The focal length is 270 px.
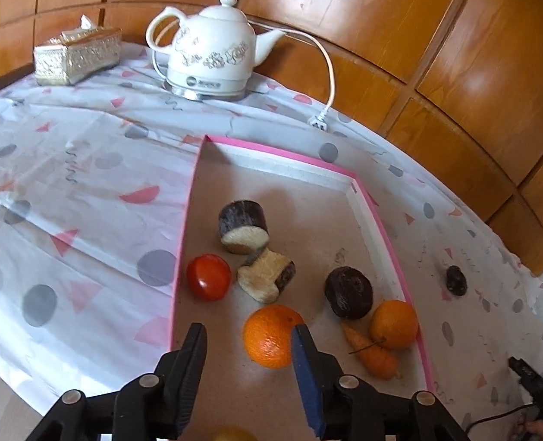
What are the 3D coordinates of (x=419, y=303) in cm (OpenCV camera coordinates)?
(16.7, 8.5, 25.1)

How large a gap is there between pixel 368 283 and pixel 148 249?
17.1 cm

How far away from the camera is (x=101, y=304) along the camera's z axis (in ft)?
0.45

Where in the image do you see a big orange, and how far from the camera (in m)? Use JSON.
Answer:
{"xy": [271, 335], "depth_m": 0.131}

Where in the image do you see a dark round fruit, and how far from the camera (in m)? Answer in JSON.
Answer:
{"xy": [348, 292], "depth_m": 0.186}

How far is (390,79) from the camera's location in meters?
0.44

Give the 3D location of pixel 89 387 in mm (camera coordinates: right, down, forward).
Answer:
(-105, 94, 104)

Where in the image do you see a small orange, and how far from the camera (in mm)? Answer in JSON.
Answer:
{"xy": [393, 324], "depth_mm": 170}

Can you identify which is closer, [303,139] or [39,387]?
[39,387]

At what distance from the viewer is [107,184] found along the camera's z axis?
210 mm

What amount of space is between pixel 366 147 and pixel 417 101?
16.3cm

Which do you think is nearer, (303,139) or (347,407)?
(347,407)

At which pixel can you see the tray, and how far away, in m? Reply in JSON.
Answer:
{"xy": [311, 233], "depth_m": 0.248}

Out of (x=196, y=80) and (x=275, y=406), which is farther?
(x=196, y=80)

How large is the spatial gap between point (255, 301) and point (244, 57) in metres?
0.38

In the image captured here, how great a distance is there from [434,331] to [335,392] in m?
0.24

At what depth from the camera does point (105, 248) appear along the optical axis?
165 mm

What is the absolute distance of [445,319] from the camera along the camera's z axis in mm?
255

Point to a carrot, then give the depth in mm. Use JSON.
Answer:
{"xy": [372, 353], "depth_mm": 167}

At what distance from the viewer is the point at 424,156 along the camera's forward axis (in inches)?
20.03

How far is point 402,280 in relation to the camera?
212 millimetres

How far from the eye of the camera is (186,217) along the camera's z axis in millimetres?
173
